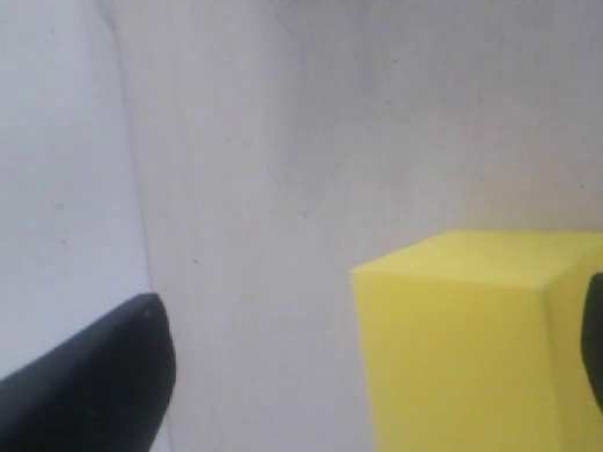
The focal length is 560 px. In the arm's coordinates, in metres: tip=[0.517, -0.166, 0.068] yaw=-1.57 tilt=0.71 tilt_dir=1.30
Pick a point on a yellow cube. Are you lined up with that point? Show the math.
Yellow cube: at (484, 411)
Going straight down, the gripper lands at: (447, 303)
Gap right in the image ≈ 0.013 m
Gap up in the image ≈ -0.026 m
Image right, in the arm's axes = (cos(yaw), sin(yaw)) = (cos(-1.57), sin(-1.57)) = (0.001, -1.000)
Image up, in the arm's axes = (-sin(yaw), cos(yaw)) = (1.000, 0.001)
Move = gap right × image right + gap up × image up = 0.013 × (0.001, -1.000) + (-0.026) × (1.000, 0.001) = (-0.026, -0.013) m
Target = tip + move = (0.517, -0.166) + (-0.026, -0.013) = (0.491, -0.179) m
Distance to move = √((-0.026)² + (-0.013)²) = 0.029 m
Lined up (within 0.02 m)? 0.029 ≥ 0.02, so no
